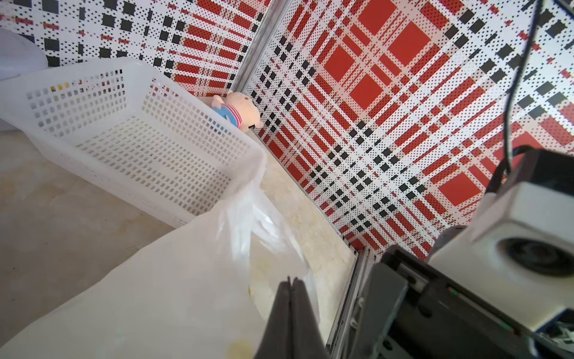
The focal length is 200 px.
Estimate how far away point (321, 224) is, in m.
0.653
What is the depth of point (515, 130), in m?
0.468
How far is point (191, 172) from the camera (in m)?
0.468
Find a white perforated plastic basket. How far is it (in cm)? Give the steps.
Pixel: (110, 120)
Edge pixels: (100, 187), (161, 73)
Size in the image = sqrt((161 - 100)^2 + (187 - 73)^2) = 129 px
Real size: about 25.7 cm
Distance from the camera = focal length * real size / size in the image = 200 * 25.7 / 129 = 39.8 cm
